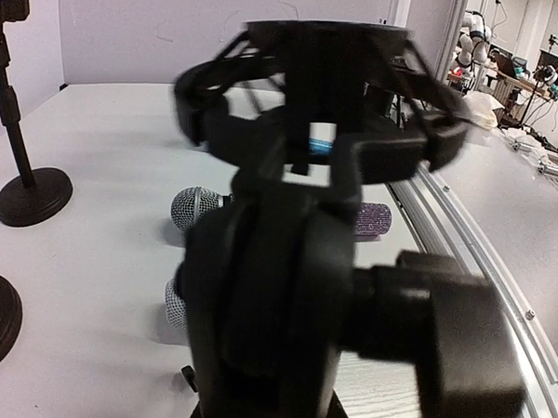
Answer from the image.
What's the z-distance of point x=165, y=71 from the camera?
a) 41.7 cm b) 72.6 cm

b

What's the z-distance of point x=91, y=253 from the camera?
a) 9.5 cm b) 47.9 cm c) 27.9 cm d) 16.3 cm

c

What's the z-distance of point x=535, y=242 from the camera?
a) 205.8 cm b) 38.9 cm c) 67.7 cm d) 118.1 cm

b

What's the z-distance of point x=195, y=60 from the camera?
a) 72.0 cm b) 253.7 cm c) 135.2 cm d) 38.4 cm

a

